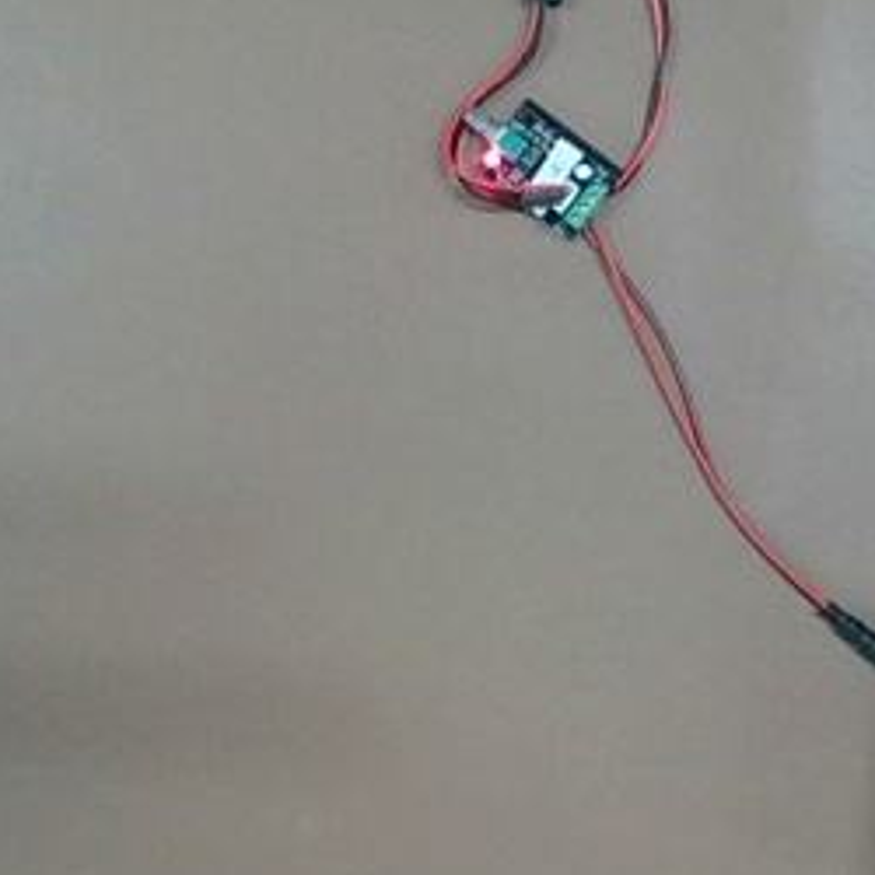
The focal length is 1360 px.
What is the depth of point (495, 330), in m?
0.56
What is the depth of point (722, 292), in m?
0.56
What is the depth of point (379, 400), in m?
0.57
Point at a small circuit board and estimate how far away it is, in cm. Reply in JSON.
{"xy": [544, 152], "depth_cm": 54.5}
